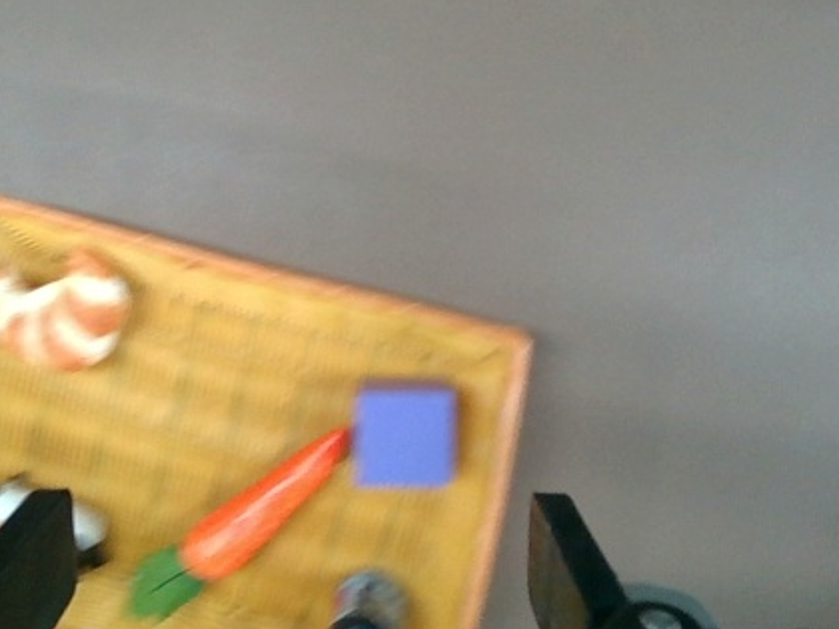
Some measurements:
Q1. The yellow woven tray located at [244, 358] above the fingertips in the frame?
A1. Yes.

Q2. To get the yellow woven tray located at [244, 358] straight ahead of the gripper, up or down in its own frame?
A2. For pointing at the yellow woven tray located at [244, 358], the required vertical shift in the gripper's own frame is down.

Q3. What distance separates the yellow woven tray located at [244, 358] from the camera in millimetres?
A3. In this image, the depth of the yellow woven tray is roughly 564 mm.

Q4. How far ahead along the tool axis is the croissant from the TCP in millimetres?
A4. The gripper's remaining advance to be level with the croissant is 359 mm.

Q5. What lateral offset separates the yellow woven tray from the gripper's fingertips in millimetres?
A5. The lateral shift required before the jaws line up with the yellow woven tray is 67 mm to the left.

